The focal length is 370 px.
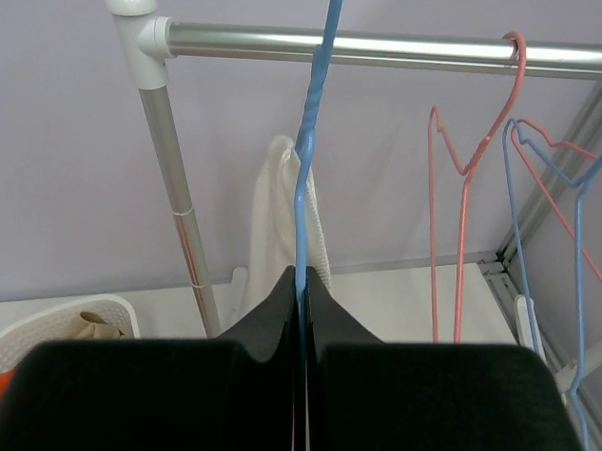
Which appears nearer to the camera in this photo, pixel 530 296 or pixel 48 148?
pixel 48 148

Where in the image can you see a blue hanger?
(303, 178)

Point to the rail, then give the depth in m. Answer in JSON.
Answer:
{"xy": [378, 45], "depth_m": 0.216}

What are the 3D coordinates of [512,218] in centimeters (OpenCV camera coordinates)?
(43.0, -1.3, 74.7)

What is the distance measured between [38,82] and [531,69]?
51.0 centimetres

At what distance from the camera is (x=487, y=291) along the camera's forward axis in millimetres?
734

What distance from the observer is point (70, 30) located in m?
0.409

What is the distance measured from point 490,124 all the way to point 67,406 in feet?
2.106

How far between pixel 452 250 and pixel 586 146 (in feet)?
0.999

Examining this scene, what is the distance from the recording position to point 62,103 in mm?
465

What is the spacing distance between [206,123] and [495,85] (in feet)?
1.334

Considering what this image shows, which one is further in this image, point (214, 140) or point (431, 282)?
point (431, 282)

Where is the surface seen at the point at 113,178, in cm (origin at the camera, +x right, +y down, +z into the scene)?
(-28.2, -7.0, 55.9)

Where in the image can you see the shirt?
(273, 211)

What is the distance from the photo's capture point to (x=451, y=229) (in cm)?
74.1

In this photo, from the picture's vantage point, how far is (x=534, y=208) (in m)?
0.706

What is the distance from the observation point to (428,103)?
52.7cm

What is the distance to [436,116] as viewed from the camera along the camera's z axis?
535 mm

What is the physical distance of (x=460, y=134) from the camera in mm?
572
